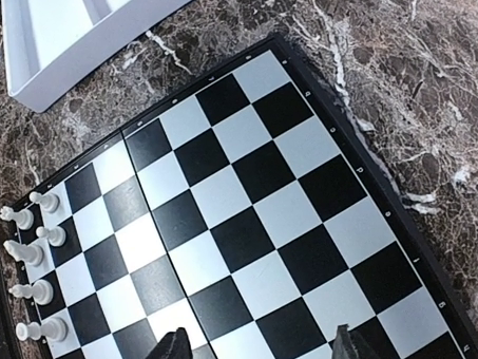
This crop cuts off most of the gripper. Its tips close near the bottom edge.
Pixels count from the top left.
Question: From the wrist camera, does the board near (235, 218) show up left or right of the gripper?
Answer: left

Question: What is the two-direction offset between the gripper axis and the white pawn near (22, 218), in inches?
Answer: 7.7 left, then 2.4 down

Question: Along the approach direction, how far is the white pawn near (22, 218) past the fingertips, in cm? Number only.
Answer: 14.5

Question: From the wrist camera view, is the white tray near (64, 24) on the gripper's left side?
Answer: yes

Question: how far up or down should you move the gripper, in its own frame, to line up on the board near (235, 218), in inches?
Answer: 1.5 down

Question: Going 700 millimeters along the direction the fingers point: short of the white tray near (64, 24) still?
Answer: no

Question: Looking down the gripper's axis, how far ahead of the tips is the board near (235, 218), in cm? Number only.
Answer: 12.5

